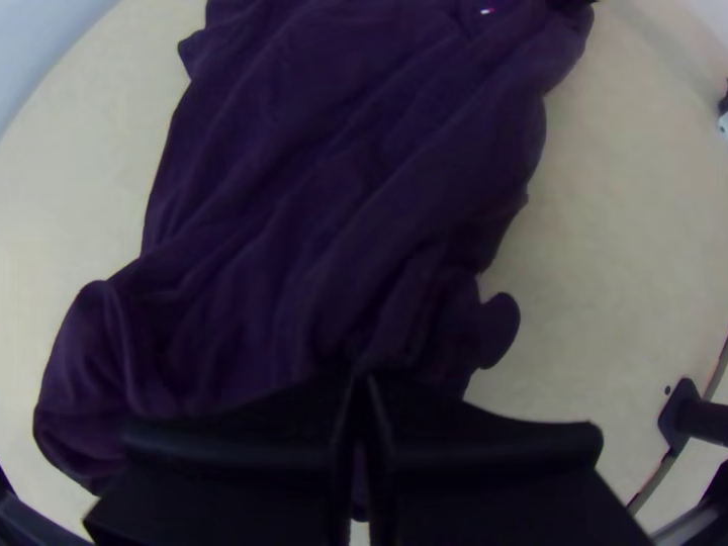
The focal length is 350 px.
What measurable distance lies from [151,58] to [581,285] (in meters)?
0.398

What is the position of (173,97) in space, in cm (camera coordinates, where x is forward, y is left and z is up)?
(22.5, 15.2, 14.2)

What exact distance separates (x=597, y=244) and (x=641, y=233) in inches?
1.87

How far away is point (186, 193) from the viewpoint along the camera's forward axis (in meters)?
0.178

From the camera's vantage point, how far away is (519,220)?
0.646ft

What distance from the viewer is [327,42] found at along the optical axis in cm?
18.7

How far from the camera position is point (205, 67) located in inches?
7.27

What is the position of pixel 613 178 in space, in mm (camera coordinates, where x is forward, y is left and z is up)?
(198, -179, 69)

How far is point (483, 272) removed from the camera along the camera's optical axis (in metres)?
0.192

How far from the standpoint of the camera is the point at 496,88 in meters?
0.174

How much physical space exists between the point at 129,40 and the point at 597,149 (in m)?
0.448

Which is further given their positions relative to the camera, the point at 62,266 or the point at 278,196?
the point at 62,266

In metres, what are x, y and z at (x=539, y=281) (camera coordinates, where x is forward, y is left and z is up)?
(0.190, -0.105, -0.005)

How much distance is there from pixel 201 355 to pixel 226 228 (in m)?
0.069

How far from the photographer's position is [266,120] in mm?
181

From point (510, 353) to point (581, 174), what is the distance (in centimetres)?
13.2

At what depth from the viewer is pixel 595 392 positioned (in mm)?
177

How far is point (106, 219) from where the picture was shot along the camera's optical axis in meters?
0.211

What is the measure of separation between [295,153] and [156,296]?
0.356 ft

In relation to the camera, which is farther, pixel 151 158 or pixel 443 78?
pixel 151 158

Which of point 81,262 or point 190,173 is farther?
point 81,262
